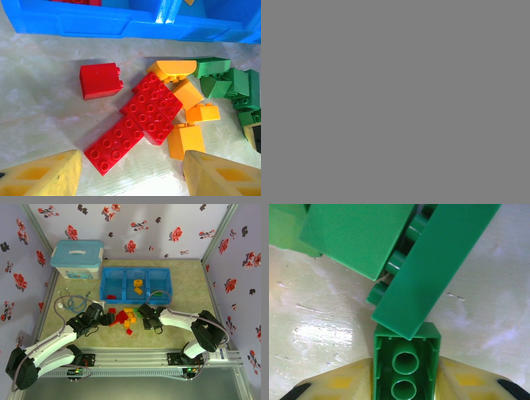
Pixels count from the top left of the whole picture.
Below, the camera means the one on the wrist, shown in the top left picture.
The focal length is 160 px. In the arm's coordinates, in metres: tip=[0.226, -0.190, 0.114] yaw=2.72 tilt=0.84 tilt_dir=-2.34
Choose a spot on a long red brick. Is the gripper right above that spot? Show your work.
Long red brick: at (116, 145)
Spot straight below the gripper: (105, 144)
Error right in the picture ≈ 0.011 m
Error up in the picture ≈ 0.000 m
Picture right, in the arm's axes = (cos(yaw), sin(yaw)) = (cos(2.72), sin(2.72)) = (-0.912, 0.409)
Picture up, in the arm's axes = (-sin(yaw), cos(yaw)) = (-0.409, -0.912)
Move = error right · picture right + error up · picture up = 0.011 · (-0.912, 0.409) + 0.000 · (-0.409, -0.912) = (-0.010, 0.004) m
Goal = tip + move = (0.226, -0.190) + (-0.010, 0.004) = (0.216, -0.186) m
Length of the move = √((-0.010)² + 0.004²) = 0.011 m
Lined up (within 0.02 m)? 0.011 < 0.02, so yes
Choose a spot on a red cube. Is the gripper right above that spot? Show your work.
Red cube: at (99, 80)
Spot straight below the gripper: (105, 144)
Error right in the picture ≈ -0.013 m
Error up in the picture ≈ 0.065 m
Picture right, in the arm's axes = (cos(yaw), sin(yaw)) = (cos(2.72), sin(2.72)) = (-0.912, 0.409)
Picture up, in the arm's axes = (-sin(yaw), cos(yaw)) = (-0.409, -0.912)
Move = error right · picture right + error up · picture up = -0.013 · (-0.912, 0.409) + 0.065 · (-0.409, -0.912) = (-0.015, -0.065) m
Goal = tip + move = (0.226, -0.190) + (-0.015, -0.065) = (0.211, -0.255) m
Length of the move = √((-0.015)² + (-0.065)²) = 0.067 m
Lined up (within 0.02 m)? 0.067 ≥ 0.02, so no
